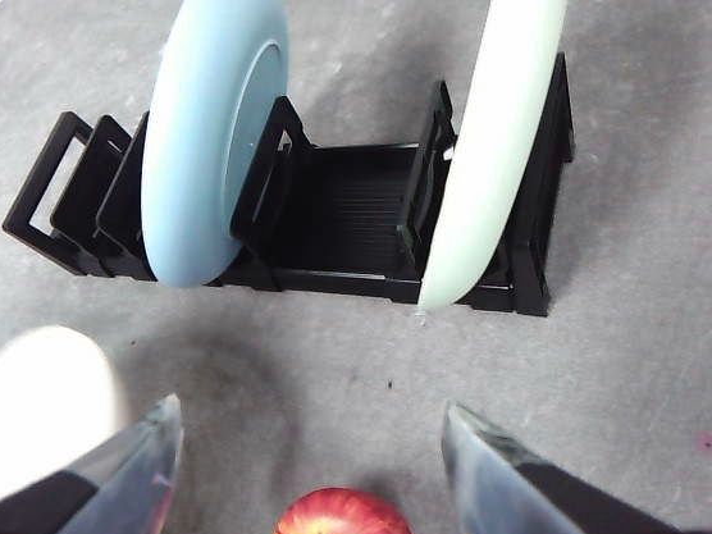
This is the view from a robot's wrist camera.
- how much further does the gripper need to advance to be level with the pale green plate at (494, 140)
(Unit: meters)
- 0.094 m
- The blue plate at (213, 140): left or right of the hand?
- Left
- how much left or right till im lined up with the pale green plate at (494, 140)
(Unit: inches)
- Right 2.5 in
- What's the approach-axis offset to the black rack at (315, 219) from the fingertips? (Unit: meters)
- 0.301 m
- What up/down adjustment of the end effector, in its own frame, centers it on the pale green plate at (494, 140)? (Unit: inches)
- Up 2.1 in
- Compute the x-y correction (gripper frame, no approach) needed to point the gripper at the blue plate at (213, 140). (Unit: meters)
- Left 0.048 m, up 0.046 m
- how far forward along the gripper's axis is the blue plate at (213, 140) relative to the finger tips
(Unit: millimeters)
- 178 mm
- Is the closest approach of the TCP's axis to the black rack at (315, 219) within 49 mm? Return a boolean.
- True
